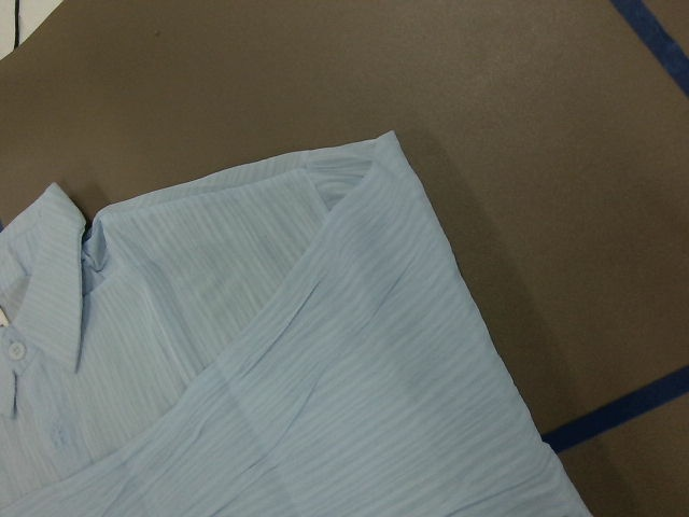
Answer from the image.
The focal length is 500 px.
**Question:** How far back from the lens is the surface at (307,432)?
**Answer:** roughly 26.8 centimetres

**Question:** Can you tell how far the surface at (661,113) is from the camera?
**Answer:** roughly 22.1 centimetres

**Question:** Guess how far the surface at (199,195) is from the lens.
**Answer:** roughly 30.4 centimetres

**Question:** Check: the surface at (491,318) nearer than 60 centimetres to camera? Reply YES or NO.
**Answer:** YES

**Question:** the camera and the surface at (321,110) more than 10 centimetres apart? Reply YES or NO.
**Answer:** YES

